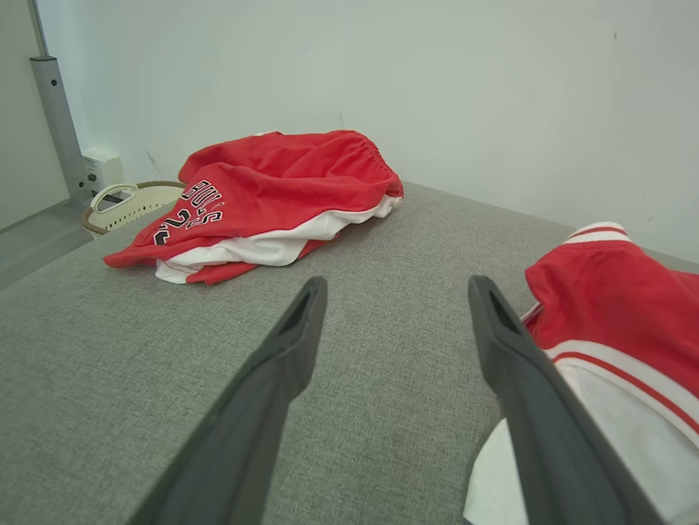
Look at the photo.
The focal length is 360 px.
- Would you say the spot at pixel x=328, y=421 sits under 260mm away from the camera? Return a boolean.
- True
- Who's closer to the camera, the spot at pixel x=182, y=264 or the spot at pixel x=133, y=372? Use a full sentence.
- When the spot at pixel x=182, y=264 and the spot at pixel x=133, y=372 are compared by distance to the camera, the closer is the spot at pixel x=133, y=372.
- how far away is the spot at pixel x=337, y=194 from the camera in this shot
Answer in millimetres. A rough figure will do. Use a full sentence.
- The estimated depth of the spot at pixel x=337, y=194 from the camera is 285mm.
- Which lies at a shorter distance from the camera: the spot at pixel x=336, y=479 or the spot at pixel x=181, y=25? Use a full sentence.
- Looking at the spot at pixel x=336, y=479 and the spot at pixel x=181, y=25, what sits nearer the lens is the spot at pixel x=336, y=479.
